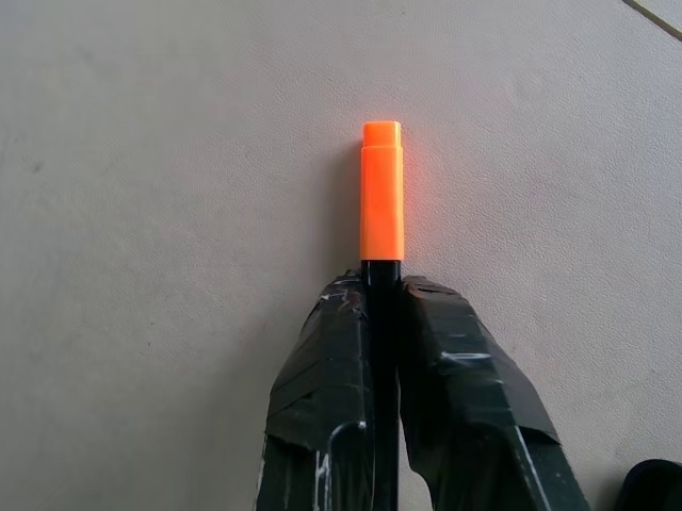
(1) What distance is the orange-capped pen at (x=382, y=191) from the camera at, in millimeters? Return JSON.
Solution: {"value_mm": 98}
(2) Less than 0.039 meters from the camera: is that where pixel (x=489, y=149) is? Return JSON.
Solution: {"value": false}
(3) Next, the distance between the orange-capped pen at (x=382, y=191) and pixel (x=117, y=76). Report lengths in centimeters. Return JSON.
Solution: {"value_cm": 7.4}
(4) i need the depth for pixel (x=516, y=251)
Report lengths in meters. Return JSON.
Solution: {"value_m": 0.093}
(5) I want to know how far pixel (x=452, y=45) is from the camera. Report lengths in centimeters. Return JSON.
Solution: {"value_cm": 9.9}
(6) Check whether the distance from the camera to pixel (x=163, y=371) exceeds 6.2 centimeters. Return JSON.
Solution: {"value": true}
